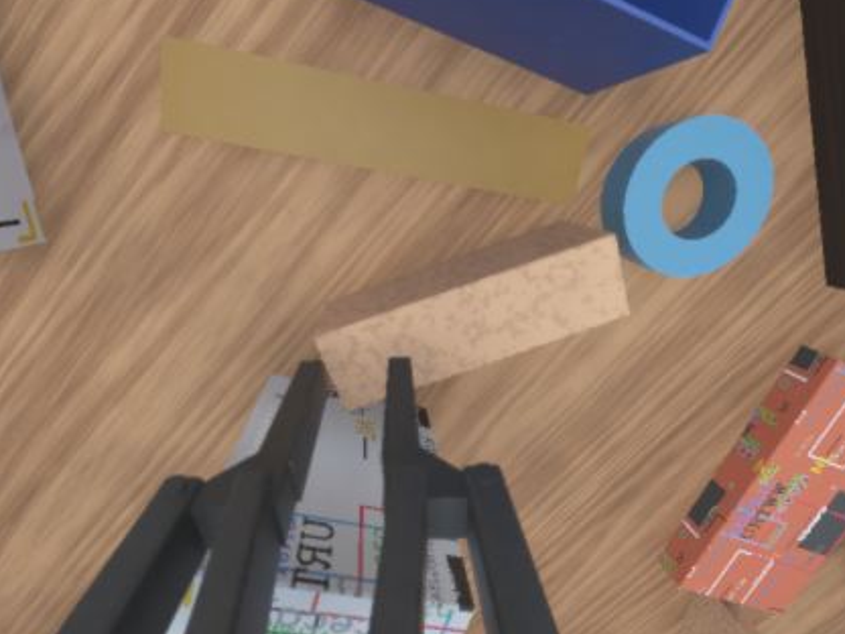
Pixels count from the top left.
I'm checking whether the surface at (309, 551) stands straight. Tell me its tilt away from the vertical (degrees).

0°

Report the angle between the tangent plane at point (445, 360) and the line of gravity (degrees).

90°

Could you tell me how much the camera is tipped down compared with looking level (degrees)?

71°

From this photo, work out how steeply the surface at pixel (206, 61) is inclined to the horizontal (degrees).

0°

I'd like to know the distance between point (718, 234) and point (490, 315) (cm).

11 cm

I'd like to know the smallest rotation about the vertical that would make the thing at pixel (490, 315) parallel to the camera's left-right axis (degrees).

18°

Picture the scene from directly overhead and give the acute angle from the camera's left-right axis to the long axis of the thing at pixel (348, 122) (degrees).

10°

